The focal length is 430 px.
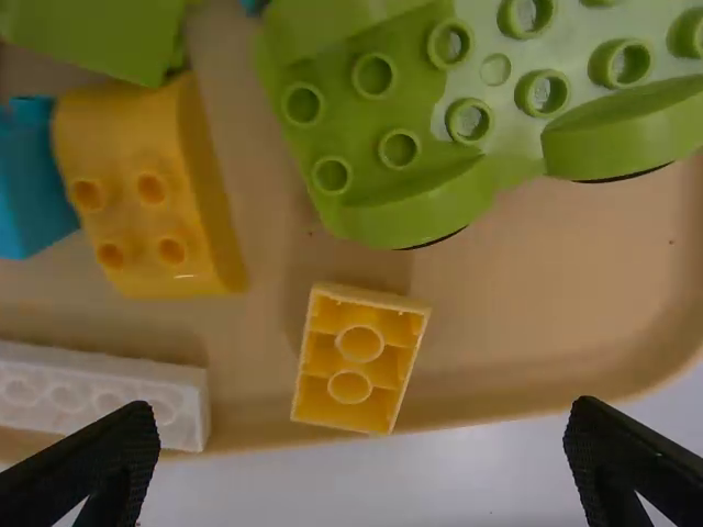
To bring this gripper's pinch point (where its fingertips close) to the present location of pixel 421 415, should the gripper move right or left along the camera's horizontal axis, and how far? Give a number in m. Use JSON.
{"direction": "right", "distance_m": 0.021}

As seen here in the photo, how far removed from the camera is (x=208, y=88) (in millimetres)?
112

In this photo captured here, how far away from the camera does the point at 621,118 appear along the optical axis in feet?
0.275

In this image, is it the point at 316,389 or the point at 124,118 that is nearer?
the point at 124,118

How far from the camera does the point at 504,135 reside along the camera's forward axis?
95mm

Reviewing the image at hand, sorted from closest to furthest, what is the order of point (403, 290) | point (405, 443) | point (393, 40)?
point (393, 40) < point (403, 290) < point (405, 443)

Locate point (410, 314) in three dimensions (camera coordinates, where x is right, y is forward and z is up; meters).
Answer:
(0.013, 0.117, -0.013)

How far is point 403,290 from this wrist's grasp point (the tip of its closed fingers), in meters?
0.052

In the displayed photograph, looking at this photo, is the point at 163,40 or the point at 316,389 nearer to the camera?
the point at 163,40

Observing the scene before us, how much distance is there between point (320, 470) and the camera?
7.13 inches

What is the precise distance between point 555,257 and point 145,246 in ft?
0.380

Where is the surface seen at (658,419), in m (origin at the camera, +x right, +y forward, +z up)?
(0.111, 0.158, -0.057)

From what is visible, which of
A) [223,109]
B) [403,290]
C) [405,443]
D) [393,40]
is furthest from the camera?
[405,443]

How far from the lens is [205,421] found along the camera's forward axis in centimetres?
15.4

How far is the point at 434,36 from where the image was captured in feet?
0.276

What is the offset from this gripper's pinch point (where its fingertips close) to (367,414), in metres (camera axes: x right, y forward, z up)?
(0.001, 0.036, -0.010)

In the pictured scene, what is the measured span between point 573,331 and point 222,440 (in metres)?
0.132

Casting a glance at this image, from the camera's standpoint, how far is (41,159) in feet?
0.332

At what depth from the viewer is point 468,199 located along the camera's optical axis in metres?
0.093

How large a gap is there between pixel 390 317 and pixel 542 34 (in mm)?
74

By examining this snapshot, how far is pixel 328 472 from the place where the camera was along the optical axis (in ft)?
0.595

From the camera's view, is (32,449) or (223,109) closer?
(223,109)

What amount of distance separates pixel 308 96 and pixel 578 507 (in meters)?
0.196

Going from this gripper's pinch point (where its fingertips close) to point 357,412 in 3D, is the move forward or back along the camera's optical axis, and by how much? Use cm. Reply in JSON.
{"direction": "forward", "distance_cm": 3.6}

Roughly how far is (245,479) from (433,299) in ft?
0.396

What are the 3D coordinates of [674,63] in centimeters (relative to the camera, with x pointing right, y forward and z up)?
(6.4, 8.6, 4.1)

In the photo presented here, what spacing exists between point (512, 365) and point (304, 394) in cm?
7.2
